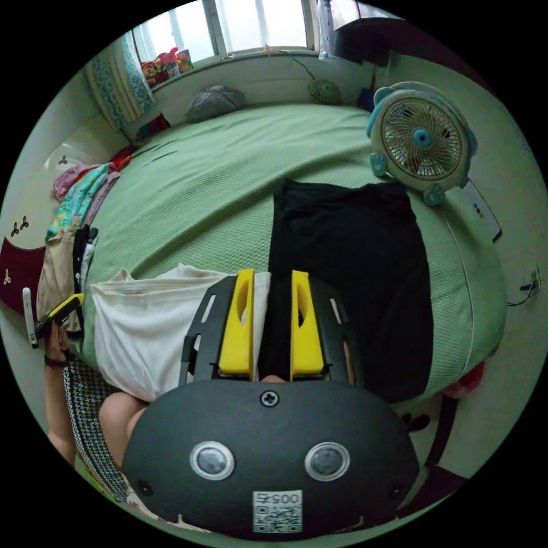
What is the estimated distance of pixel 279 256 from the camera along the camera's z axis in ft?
0.879

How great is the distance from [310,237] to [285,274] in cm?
8.0

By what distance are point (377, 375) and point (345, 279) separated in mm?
168

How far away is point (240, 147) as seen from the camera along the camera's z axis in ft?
1.547

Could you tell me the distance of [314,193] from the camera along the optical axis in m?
0.297

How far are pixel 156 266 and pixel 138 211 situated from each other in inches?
11.40

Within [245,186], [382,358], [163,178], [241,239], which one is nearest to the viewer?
[382,358]

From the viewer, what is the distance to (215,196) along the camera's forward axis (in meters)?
0.371

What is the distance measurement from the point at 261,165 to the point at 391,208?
1.157ft

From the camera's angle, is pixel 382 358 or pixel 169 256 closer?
pixel 382 358

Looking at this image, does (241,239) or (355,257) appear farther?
(241,239)

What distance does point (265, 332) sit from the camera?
22.9cm

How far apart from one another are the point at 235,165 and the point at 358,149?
1.277ft

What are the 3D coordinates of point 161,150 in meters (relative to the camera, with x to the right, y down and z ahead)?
(-0.664, -0.752, 0.632)

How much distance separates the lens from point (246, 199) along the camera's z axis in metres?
0.323

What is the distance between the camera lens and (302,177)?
0.339 metres

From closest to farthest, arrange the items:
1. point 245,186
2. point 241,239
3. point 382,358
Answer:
point 382,358
point 241,239
point 245,186

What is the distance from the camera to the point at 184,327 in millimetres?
249

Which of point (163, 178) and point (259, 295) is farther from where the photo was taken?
point (163, 178)

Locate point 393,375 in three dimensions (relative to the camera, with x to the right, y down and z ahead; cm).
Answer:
(19.9, 16.3, 18.8)

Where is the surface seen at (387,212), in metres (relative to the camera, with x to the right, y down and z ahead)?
(0.241, -0.134, 0.267)

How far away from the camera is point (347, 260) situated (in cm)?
25.1

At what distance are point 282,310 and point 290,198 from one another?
219 mm
